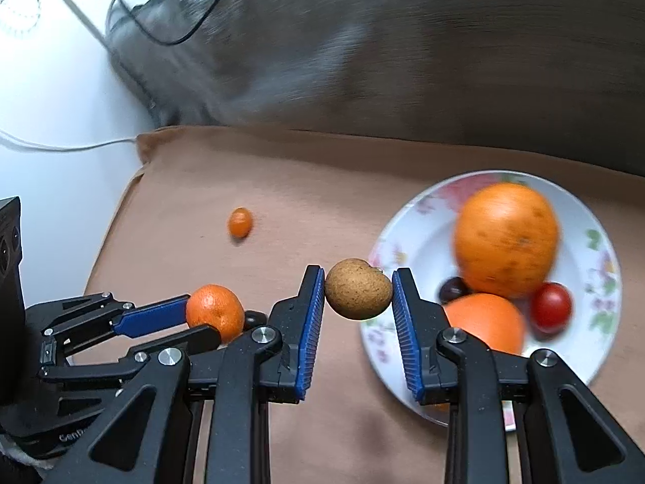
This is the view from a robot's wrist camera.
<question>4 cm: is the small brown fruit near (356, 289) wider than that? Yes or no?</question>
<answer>no</answer>
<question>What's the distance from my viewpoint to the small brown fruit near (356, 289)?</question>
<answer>10.9 cm</answer>
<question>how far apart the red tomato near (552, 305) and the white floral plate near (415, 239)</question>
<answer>10.7 cm</answer>
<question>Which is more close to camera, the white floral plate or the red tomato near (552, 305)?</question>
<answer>the red tomato</answer>
